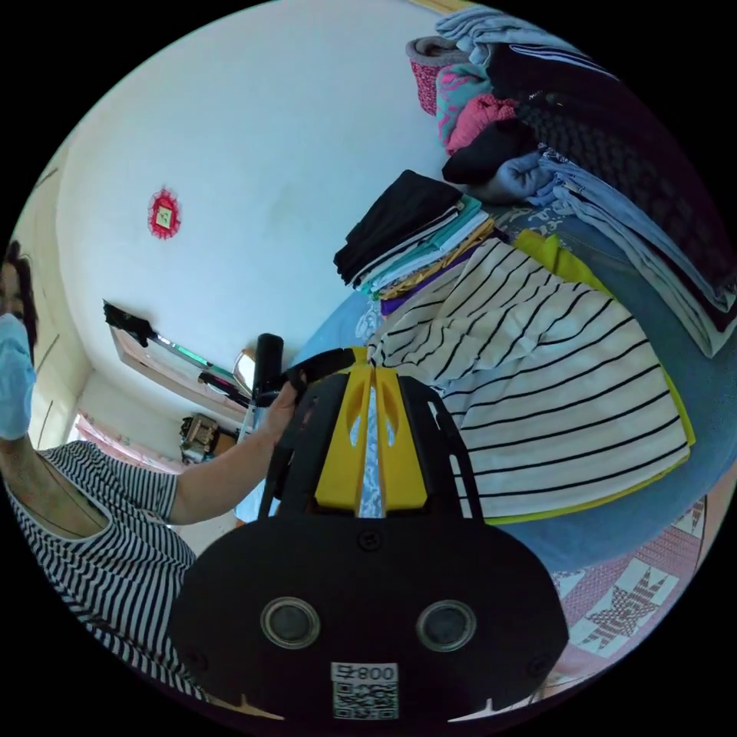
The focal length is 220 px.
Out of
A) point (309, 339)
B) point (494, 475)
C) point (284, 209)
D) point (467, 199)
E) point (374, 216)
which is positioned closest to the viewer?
point (494, 475)

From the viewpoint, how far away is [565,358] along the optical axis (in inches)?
9.08

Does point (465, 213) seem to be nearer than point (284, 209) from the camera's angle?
Yes

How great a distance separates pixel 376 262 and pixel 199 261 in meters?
1.413

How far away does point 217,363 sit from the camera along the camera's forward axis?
196.4 centimetres

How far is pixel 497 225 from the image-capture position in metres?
0.549

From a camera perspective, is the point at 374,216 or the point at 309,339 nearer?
the point at 374,216

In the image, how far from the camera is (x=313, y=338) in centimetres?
154.1

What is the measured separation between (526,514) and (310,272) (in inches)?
58.21

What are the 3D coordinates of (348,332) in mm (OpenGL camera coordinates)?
(-121, 226, -1080)

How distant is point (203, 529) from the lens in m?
2.705

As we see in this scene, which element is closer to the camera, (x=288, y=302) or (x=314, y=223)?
(x=314, y=223)

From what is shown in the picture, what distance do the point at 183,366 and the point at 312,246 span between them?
211.9 cm

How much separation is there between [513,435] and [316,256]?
4.415 feet

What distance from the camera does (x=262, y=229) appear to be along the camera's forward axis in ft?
3.344

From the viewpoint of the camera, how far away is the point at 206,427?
2.951 meters

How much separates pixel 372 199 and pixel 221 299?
1.296 meters

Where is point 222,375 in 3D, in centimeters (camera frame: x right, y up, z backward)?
(-166.8, 1.8, -206.6)

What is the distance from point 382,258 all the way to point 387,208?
29.7 centimetres

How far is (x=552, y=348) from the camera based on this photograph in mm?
250

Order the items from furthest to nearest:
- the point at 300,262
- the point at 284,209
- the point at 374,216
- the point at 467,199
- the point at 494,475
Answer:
the point at 300,262, the point at 284,209, the point at 374,216, the point at 467,199, the point at 494,475

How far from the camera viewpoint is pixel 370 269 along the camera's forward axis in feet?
1.974

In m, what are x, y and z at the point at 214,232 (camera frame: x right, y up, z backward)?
(-1.007, 0.913, -0.976)
